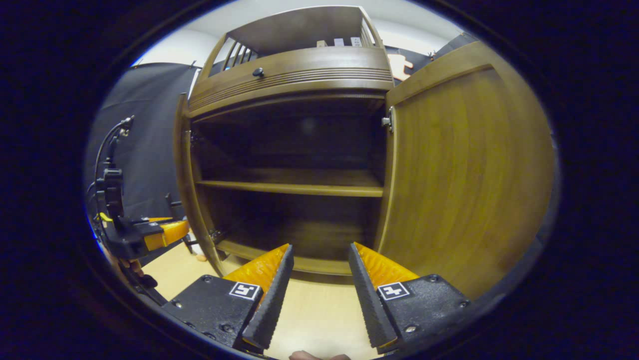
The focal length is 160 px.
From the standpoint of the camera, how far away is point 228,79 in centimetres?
27.4

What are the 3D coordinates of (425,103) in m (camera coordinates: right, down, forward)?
(0.123, -0.107, 0.136)

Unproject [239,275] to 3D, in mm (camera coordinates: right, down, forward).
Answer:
(-56, 72, 83)

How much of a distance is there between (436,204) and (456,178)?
0.044 meters

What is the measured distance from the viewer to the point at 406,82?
0.515ft

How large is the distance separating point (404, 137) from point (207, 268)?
30.17 inches

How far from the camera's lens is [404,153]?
21.3cm

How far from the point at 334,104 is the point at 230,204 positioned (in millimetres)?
539

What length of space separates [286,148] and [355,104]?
0.338 meters

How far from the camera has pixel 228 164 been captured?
1.721 feet

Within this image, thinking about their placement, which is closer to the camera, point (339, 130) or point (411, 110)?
point (411, 110)

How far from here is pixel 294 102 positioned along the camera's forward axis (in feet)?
0.977

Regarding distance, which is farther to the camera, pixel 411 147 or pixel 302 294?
pixel 302 294

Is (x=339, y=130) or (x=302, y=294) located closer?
(x=302, y=294)

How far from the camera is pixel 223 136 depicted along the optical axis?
47.5 cm

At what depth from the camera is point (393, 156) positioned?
0.248 metres

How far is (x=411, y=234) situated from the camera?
0.188 m

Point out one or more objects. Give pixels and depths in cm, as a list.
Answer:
- open cabinet (294, 70): 24.8 cm
